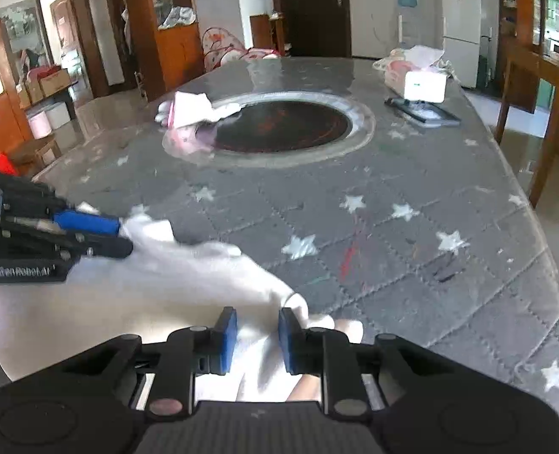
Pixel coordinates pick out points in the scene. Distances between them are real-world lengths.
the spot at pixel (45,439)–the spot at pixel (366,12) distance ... 4531 mm
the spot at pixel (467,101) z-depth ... 533 mm
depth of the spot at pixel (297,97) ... 552 mm
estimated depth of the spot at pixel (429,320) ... 177 mm
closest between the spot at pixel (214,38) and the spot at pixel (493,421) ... The spot at pixel (493,421)
